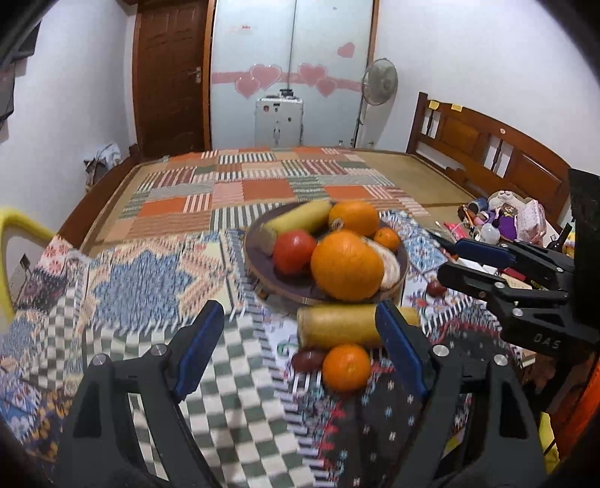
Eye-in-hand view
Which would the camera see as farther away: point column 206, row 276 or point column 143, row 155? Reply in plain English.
That's point column 143, row 155.
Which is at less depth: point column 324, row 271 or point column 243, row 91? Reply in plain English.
Point column 324, row 271 is in front.
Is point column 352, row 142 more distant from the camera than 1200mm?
yes
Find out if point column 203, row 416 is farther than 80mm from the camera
yes
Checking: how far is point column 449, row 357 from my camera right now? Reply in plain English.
The depth is 64mm.
